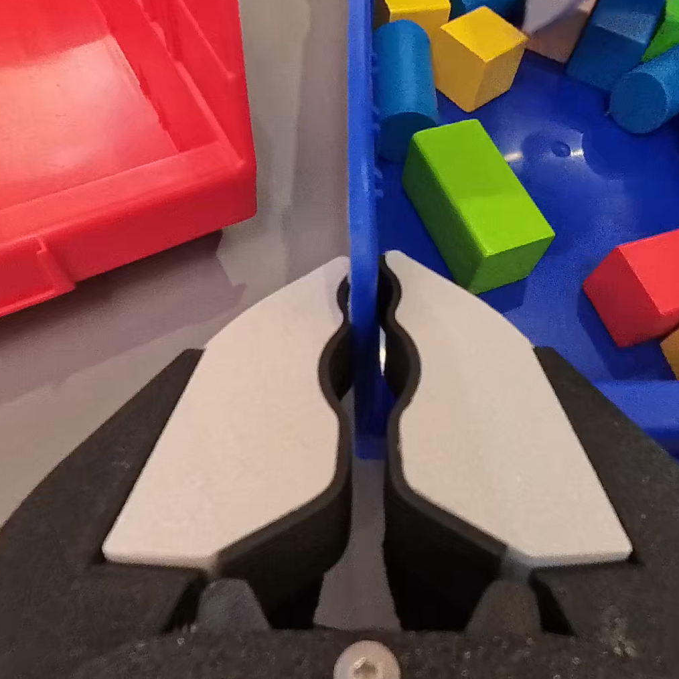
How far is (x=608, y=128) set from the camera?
0.248 metres

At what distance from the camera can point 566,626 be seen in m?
0.058

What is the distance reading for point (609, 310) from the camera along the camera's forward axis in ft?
0.644

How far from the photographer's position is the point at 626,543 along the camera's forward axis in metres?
0.064

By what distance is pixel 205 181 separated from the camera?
163 millimetres

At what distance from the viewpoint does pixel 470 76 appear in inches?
9.18

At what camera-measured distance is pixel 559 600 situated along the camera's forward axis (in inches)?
2.35

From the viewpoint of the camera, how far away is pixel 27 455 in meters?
0.178

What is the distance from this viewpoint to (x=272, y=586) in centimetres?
7.2
